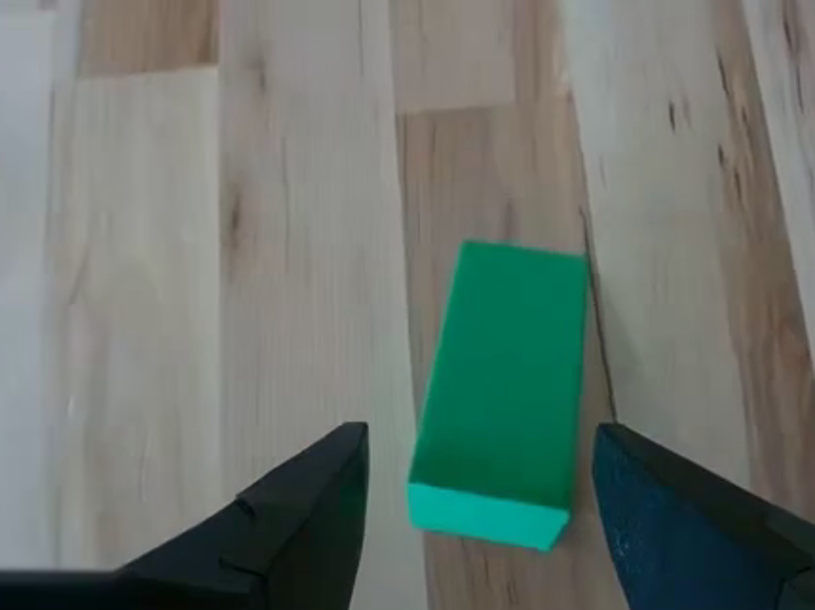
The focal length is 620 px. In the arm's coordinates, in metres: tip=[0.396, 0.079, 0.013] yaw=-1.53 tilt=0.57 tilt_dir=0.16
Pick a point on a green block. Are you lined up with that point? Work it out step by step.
Green block: at (492, 472)
Where the gripper would land: (492, 455)
Offset right in the picture ~ 0.000 m
Offset up in the picture ~ -0.003 m
Picture right, in the arm's axes = (cos(yaw), sin(yaw)) = (cos(-1.53), sin(-1.53)) = (0.041, -0.999)
Picture up, in the arm's axes = (-sin(yaw), cos(yaw)) = (0.999, 0.041)
Move = offset right * picture right + offset up * picture up = 0.000 * (0.041, -0.999) + (-0.003) * (0.999, 0.041) = (-0.003, 0.000) m
Goal = tip + move = (0.396, 0.079) + (-0.003, 0.000) = (0.393, 0.079) m
Length of the move = sqrt((-0.003)**2 + 0.000**2) = 0.003 m
Lined up (within 0.02 m)? 0.003 < 0.02, so yes
